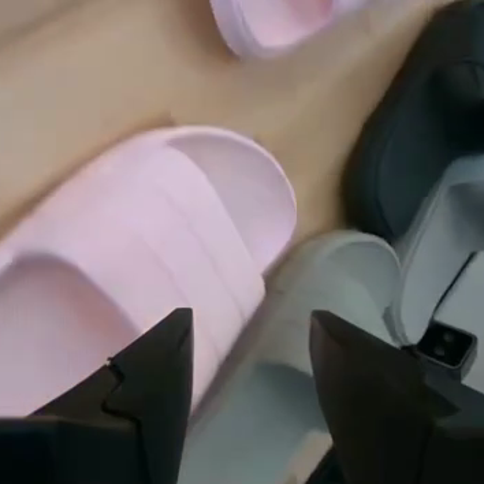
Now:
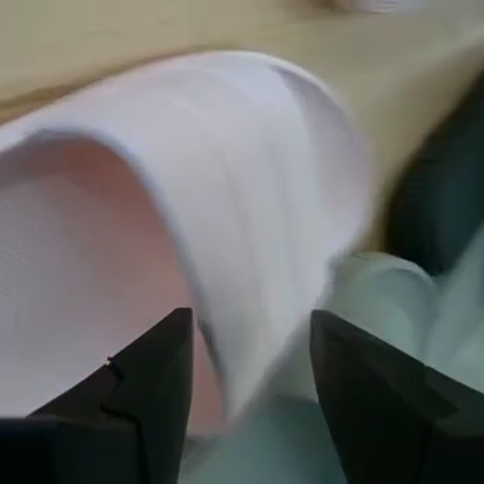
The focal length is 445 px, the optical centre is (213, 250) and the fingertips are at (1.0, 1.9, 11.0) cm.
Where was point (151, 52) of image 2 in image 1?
[106, 138]
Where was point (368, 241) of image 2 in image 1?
[324, 223]
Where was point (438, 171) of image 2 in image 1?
[376, 155]
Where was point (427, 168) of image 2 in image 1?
[367, 153]
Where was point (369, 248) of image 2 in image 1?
[326, 229]
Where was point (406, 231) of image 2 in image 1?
[359, 207]
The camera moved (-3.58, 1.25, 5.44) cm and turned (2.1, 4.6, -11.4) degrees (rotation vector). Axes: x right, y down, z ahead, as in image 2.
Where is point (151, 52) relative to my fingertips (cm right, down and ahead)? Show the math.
Same point in image 1: (106, 138)
Lens distortion: small
With the camera's turn undone = (106, 138) rotated by (-2.1, -4.6, 11.4) degrees = (92, 130)
Parallax in y = 130 − 52 = 78 px
Pixels from centre = 130 − 250 = -120 px
Depth = (focal length × move down − pixels from centre × move ahead) ÷ parallax = (445 × 1.25 − (-120) × 5.44) ÷ 78 = (556.25 − (-652.8)) ÷ 78 = 1209.05 ÷ 78 = 15.5 cm
Right of the camera = (x − centre x) × depth ÷ focal length = (151 − 213) × 15.5 ÷ 445 = -2.2 cm
Down from the camera = (y − centre y) × depth ÷ focal length = (52 − 250) × 15.5 ÷ 445 = -6.9 cm
From the fingertips = (right, down, depth) − fingertips = (-2.2, -6.9, 15.5) − (1.0, 1.9, 11.0) = (-3.2, -8.8, 4.5) cm
Would the fingertips close on that exact spot? no
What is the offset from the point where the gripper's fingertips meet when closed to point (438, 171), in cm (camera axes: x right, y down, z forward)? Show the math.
Same point in image 1: (376, 155)
Lens distortion: small
With the camera's turn undone = (376, 155) rotated by (-2.1, -4.6, 11.4) degrees = (349, 204)
Parallax in x = 349 − 438 = -89 px
Pixels from centre = 349 − 213 = 136 px
Depth = (focal length × move right − pixels from centre × move ahead) ÷ parallax = (445 × (-3.58) − 136 × 5.44) ÷ (-89) = (-1593.1 − 739.84) ÷ (-89) = -2332.94 ÷ (-89) = 26.2 cm
Right of the camera ≈ 13.4 cm
Down from the camera ≈ -4.7 cm
From the fingertips = (right, down, depth) − fingertips = (13.4, -4.7, 26.2) − (1.0, 1.9, 11.0) = (12.4, -6.6, 15.2) cm
Would the fingertips close on that exact spot? no
